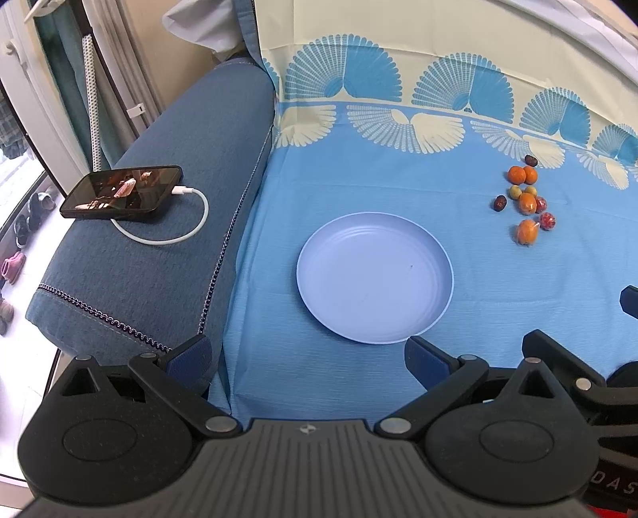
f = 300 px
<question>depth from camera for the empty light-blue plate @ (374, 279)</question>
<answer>around 15.0 inches</answer>
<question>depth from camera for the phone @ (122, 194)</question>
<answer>around 10.8 inches</answer>
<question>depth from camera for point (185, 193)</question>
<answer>around 12.0 inches</answer>
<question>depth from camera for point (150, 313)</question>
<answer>around 9.7 inches</answer>
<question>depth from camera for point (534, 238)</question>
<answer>around 14.7 inches</answer>
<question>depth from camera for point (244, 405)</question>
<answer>around 11.8 inches</answer>
